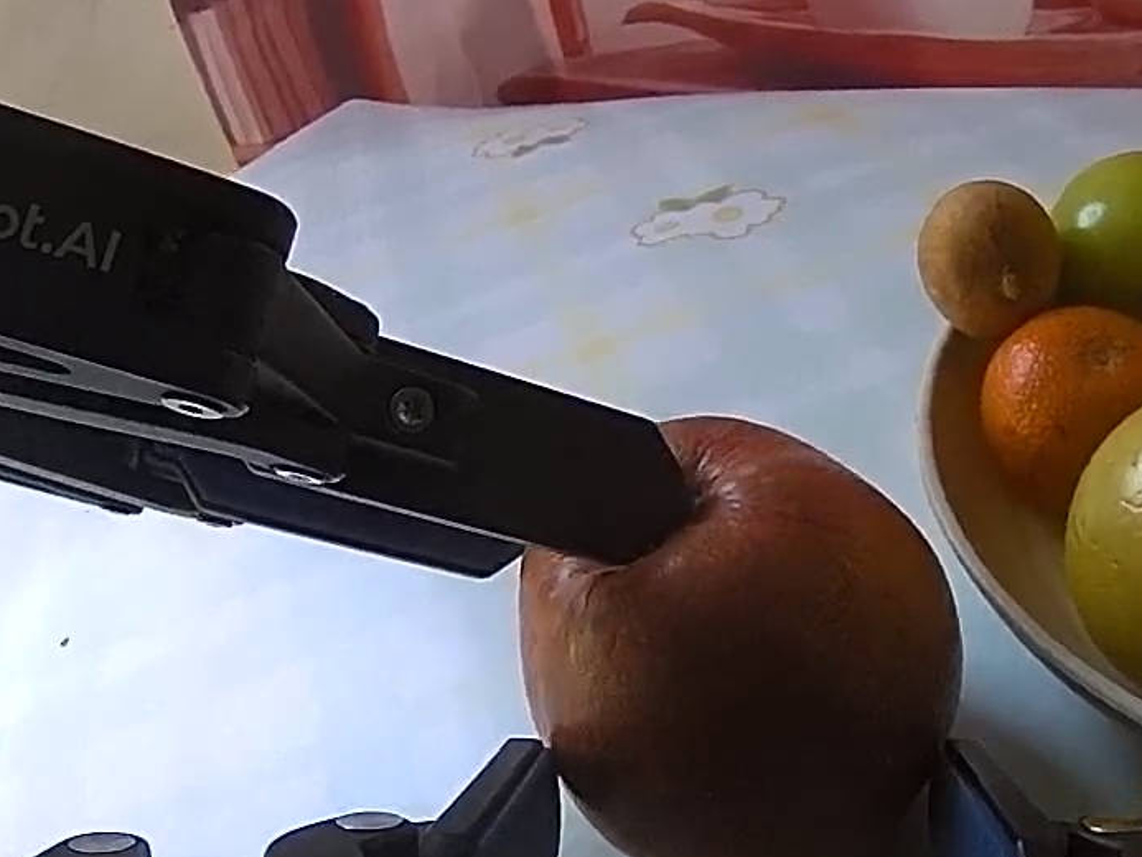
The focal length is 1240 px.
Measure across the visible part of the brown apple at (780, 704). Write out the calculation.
Actual span: about 4.0 cm
Opposite edges: (644, 557), (897, 830)
Apparent span = sqrt((897 - 644)^2 + (830 - 557)^2) = 372 px
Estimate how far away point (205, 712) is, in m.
0.232
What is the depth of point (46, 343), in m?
0.087
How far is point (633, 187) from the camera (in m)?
0.395
